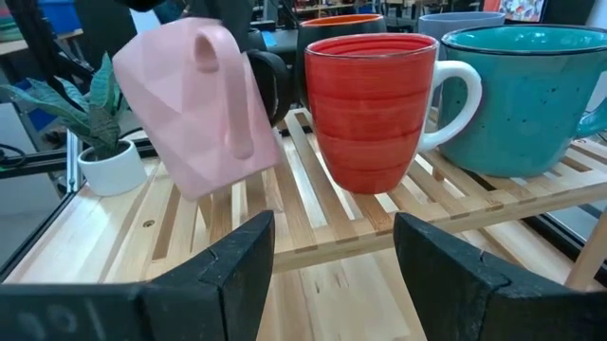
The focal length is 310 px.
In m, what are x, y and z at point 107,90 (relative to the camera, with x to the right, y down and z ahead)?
(-0.409, -0.170, 0.615)

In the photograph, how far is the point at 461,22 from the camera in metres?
0.342

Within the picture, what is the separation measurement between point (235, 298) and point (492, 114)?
0.754 ft

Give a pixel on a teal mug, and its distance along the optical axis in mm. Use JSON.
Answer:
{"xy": [526, 90], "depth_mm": 205}

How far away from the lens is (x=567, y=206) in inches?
9.31

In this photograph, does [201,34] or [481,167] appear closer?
[201,34]

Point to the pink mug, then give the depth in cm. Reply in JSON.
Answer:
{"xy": [194, 104], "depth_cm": 17.9}

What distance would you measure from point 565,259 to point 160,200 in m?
0.494

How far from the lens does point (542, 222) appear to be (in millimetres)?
442

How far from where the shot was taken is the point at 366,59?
0.176m

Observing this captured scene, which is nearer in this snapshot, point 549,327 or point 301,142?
point 549,327

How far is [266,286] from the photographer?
0.308 ft

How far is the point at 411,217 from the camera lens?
0.098 m

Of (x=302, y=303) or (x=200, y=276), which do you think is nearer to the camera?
(x=200, y=276)

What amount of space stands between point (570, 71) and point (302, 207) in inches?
7.96

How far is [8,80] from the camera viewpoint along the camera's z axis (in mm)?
2586

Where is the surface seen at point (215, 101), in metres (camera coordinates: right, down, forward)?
(-0.055, -0.043, 0.180)

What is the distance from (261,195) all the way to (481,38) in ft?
0.791

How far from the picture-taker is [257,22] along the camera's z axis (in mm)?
1627

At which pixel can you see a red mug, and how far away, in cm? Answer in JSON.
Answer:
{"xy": [370, 110], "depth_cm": 19.2}
